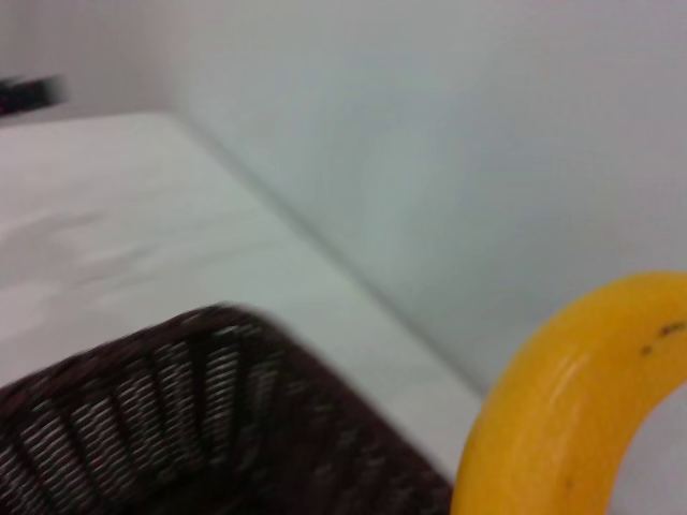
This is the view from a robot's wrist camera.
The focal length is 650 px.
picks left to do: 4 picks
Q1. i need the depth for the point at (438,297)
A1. around 0.498 meters

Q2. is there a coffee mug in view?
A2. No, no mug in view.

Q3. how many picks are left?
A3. 4 picks

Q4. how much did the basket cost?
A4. I can't tell the basket's price from a photo.

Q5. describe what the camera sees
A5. A yellow-orange banana is close up at the right, next to a dark woven basket on a white surface by a pale wall, with a blurry dark object at the left edge.

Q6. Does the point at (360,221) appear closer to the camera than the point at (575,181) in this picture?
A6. no

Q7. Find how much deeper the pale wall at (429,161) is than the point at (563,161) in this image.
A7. around 0.078 meters

